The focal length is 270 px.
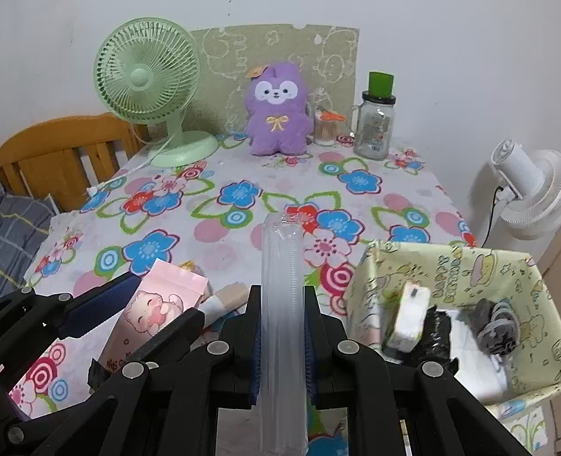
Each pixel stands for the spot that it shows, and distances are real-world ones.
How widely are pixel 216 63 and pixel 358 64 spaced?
13.46 inches

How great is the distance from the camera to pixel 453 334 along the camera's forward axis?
227mm

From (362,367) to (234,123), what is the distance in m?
0.696

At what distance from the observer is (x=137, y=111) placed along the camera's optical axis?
43.7 centimetres

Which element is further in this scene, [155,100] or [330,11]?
[330,11]

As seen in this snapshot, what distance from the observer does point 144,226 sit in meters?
0.400

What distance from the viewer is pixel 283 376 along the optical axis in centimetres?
8.9

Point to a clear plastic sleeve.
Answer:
(280, 321)

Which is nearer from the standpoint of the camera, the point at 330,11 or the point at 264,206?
the point at 264,206

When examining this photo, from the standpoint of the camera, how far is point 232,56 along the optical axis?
0.560 metres

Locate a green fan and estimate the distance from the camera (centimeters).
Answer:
(146, 72), 38.0 centimeters

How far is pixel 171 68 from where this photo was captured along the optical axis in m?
0.396

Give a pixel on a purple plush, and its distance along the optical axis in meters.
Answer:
[279, 116], 0.533 meters

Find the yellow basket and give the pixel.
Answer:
(546, 311)

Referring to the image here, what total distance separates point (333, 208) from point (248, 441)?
342 mm

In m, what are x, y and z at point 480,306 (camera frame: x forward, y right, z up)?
(0.212, 0.198, -0.078)

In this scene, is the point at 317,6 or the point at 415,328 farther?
the point at 317,6

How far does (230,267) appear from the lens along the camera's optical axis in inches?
13.21

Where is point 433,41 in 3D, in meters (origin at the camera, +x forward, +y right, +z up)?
(0.480, 0.376, 0.458)

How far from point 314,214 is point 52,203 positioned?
0.997 m

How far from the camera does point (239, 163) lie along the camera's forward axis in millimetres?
550
